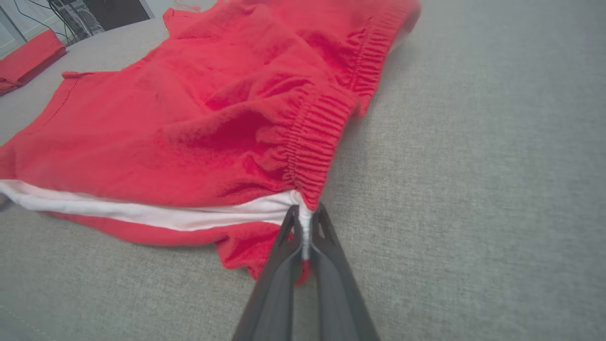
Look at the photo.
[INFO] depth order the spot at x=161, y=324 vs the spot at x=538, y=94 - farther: The spot at x=538, y=94
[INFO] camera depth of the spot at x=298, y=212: 9.4 cm
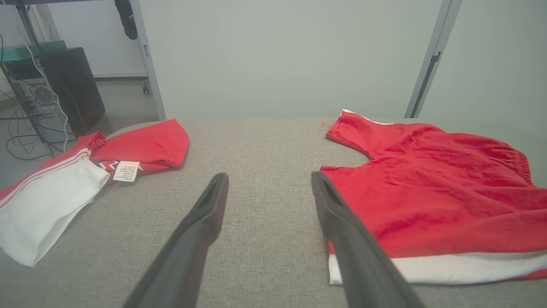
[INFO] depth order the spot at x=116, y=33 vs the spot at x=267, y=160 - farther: The spot at x=116, y=33
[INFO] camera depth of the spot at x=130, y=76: 226.5 cm
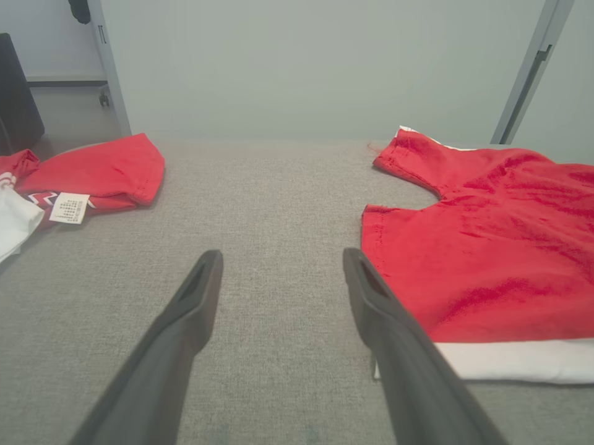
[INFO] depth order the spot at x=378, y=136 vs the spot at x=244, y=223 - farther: The spot at x=378, y=136
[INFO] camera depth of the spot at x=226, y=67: 66.1 cm
